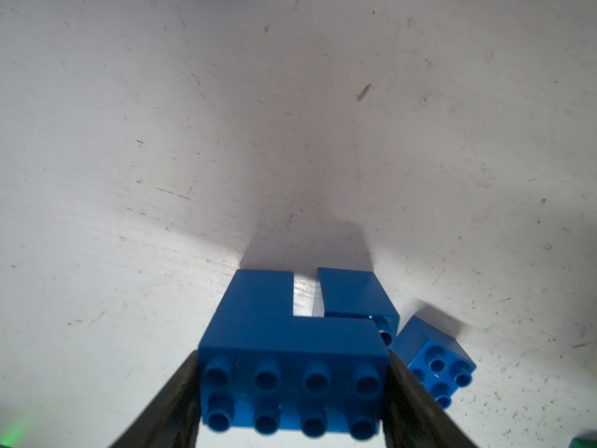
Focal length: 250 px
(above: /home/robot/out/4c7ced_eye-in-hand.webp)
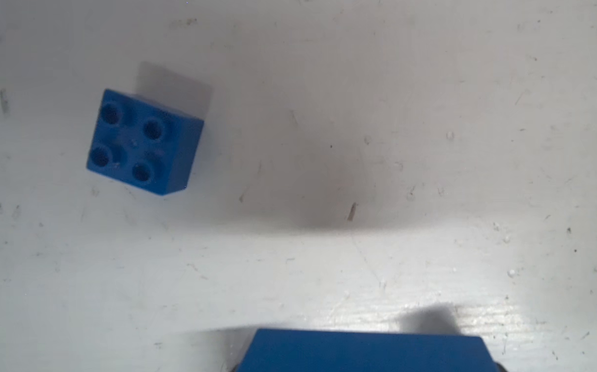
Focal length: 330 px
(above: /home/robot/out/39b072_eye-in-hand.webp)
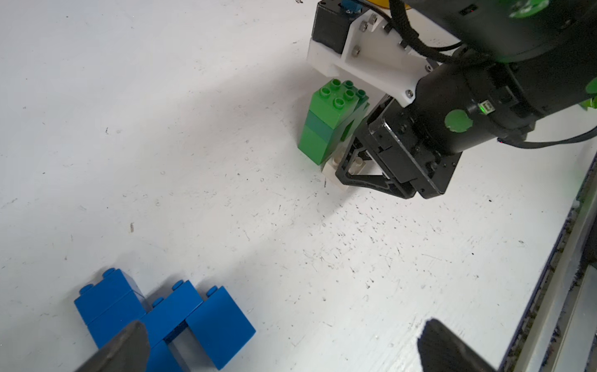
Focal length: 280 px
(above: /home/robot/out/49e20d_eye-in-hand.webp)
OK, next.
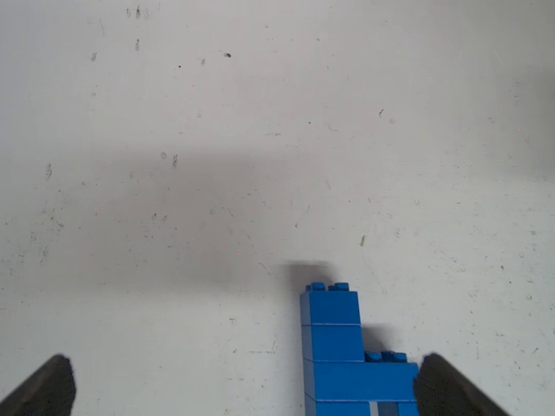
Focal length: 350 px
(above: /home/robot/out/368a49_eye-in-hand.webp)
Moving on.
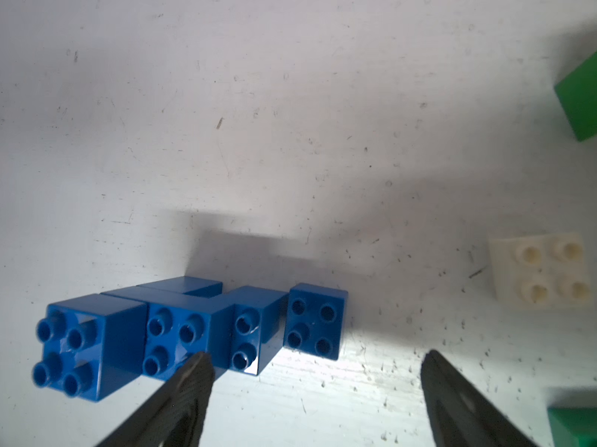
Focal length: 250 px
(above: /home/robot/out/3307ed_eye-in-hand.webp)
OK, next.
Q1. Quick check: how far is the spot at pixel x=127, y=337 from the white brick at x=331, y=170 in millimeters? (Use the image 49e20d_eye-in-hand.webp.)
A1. 232 millimeters

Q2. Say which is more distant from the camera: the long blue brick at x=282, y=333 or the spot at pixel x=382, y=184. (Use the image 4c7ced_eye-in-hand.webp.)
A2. The spot at pixel x=382, y=184

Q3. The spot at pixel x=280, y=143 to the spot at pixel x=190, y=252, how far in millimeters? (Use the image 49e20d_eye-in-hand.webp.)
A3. 144 millimeters

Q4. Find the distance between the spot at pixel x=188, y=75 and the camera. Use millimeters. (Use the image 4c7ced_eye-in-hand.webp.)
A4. 113 millimeters

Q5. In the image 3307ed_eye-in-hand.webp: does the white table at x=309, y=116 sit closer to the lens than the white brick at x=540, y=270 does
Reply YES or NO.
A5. NO

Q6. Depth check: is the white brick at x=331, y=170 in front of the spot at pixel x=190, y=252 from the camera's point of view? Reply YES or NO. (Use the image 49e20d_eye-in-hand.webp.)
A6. NO

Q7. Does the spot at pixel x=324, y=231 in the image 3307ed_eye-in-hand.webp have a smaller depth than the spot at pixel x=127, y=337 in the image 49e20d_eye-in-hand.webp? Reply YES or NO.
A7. NO

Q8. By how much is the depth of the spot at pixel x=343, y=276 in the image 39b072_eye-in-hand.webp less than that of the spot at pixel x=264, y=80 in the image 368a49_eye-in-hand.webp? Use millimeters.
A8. 152 millimeters

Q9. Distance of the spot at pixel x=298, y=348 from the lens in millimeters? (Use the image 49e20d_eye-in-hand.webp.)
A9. 222 millimeters

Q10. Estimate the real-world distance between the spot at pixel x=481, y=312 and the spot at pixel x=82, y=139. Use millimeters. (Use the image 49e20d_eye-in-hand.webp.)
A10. 414 millimeters

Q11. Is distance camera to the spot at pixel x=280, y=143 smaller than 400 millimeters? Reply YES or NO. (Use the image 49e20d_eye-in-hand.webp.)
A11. YES

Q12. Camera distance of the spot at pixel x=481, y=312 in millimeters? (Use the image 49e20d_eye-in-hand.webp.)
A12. 266 millimeters

